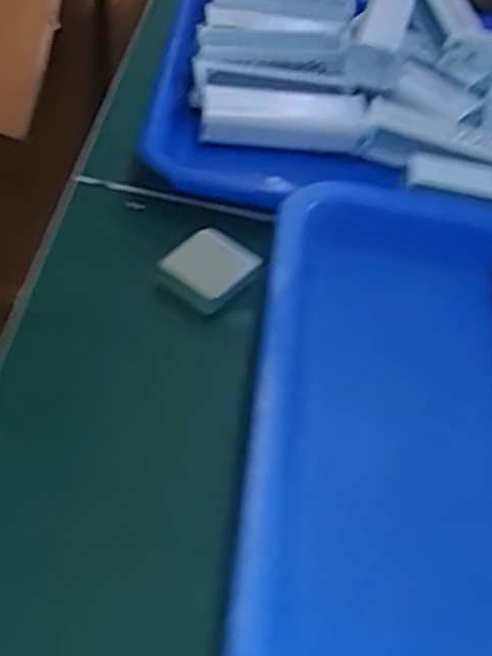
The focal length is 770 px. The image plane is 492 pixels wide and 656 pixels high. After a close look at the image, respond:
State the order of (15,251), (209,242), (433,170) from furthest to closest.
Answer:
(15,251)
(433,170)
(209,242)

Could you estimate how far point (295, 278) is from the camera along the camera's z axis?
1.424 feet

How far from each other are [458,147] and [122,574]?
33.8cm

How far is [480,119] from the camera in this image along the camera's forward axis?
0.511m

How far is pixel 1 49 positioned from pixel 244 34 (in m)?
0.163

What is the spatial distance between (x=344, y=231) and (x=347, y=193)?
2.2 cm

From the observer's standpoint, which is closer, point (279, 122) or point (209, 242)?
point (209, 242)

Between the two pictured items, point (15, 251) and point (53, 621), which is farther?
point (15, 251)

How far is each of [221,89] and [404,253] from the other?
15.8 cm

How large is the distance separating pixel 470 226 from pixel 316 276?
0.087m

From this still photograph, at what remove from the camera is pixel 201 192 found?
0.453 metres

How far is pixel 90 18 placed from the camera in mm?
566

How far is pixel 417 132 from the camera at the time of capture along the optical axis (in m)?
0.489

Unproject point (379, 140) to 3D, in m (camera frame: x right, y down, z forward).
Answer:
(0.083, -0.116, 0.491)

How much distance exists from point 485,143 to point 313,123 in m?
0.108

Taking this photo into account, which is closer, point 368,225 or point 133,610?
point 133,610

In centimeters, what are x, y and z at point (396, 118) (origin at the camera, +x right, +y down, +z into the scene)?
(9.5, -13.2, 50.1)

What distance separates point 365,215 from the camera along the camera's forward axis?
433mm

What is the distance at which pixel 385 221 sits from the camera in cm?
43.1

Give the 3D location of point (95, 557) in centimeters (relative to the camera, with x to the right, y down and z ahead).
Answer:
(-5.9, 9.0, 29.4)

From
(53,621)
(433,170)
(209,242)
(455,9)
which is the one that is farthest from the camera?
(455,9)

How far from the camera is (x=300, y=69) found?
520 mm

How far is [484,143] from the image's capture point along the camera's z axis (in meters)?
0.495
